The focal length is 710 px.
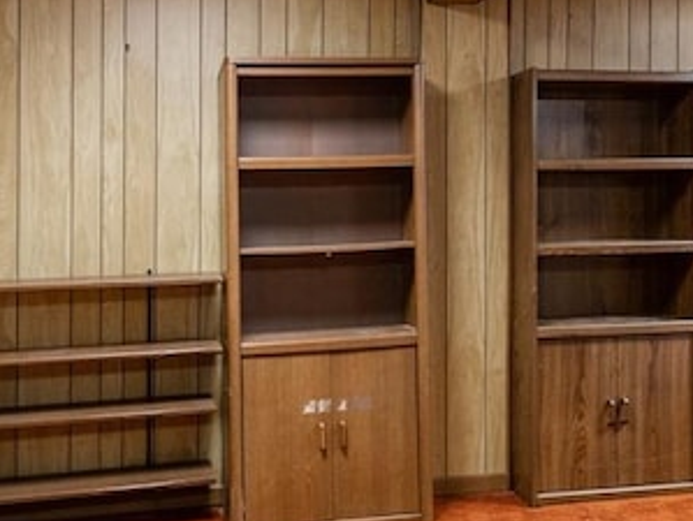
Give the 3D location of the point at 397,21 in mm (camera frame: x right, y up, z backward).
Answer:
(231, 1134, -3316)

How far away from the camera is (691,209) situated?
11.6ft

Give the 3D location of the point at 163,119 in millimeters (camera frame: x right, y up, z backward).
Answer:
(-827, 636, -3068)

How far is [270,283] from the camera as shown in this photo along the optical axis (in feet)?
10.5

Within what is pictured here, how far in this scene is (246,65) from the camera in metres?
2.82

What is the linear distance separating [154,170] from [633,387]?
2.39m

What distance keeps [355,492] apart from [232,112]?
5.44ft

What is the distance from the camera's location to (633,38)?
12.0 feet

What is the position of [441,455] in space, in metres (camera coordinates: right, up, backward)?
(0.41, -0.88, -3.55)

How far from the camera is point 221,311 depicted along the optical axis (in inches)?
127

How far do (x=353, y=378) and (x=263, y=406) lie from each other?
39cm

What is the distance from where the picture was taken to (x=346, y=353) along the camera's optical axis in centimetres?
306

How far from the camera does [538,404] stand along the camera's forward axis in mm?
3431

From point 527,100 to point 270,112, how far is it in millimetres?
1157

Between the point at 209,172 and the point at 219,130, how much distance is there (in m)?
0.19

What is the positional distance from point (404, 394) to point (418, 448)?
23 centimetres

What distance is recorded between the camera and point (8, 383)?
3004 mm

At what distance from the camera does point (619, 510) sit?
3.46m

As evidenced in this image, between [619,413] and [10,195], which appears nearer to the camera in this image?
[10,195]
